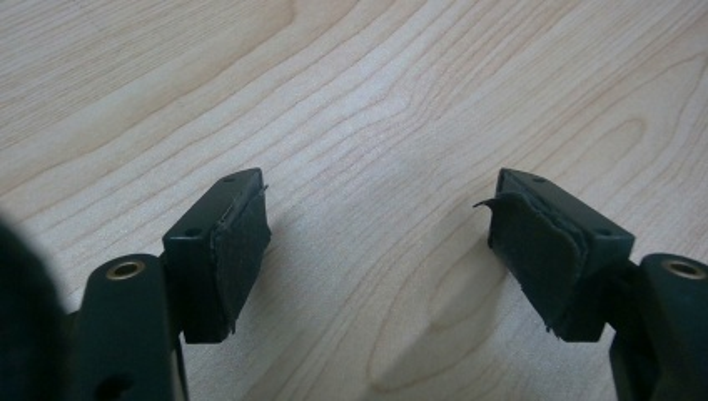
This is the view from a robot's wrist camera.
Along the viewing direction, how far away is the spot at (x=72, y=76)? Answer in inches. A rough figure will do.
5 inches or so.
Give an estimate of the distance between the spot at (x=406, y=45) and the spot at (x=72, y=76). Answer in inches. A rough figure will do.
Straight line: 5 inches.
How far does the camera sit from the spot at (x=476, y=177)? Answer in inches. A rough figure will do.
5 inches, roughly.
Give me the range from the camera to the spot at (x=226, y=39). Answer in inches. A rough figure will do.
I'd estimate 6 inches.
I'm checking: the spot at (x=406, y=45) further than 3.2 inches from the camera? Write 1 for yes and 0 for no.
1
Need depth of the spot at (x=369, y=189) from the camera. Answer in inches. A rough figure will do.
It's about 5 inches away.
